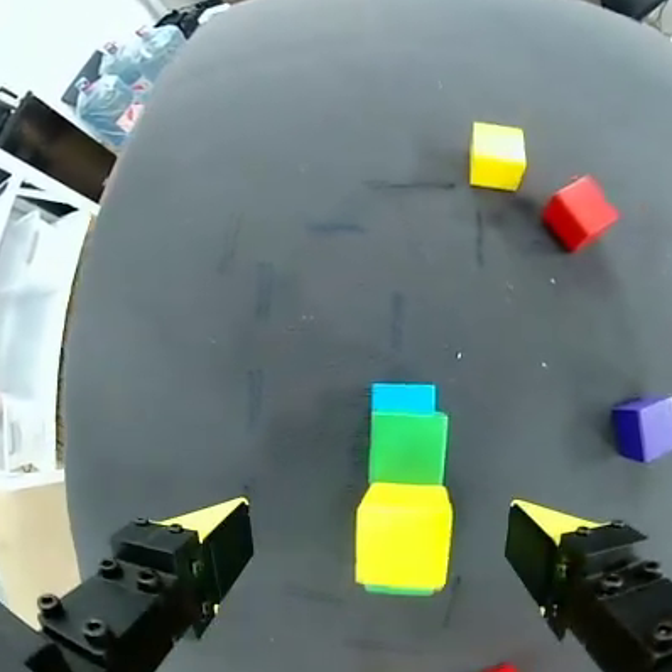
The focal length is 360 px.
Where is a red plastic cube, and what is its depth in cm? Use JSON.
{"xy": [576, 215], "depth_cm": 15.8}
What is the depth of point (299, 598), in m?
0.197
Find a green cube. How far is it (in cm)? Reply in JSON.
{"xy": [407, 443], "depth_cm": 13.6}
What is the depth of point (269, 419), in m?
0.206
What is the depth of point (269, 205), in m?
0.215
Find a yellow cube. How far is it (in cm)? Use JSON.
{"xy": [498, 147], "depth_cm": 16.5}
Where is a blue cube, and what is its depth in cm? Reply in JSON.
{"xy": [644, 422], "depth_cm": 14.9}
